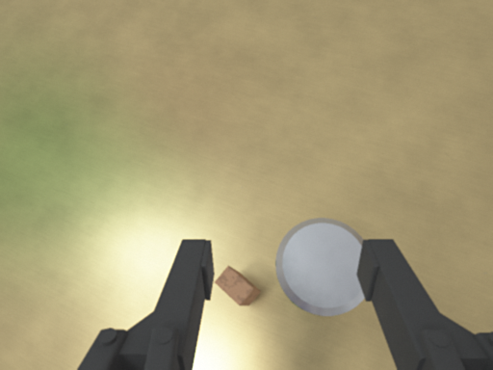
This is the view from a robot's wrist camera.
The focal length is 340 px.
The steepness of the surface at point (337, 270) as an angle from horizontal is 0 degrees.
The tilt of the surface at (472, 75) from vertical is 90 degrees.
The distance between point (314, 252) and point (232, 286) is 0.10 m.
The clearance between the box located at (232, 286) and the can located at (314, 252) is 0.02 m.
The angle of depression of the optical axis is 69 degrees.
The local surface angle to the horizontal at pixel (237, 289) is 0 degrees.
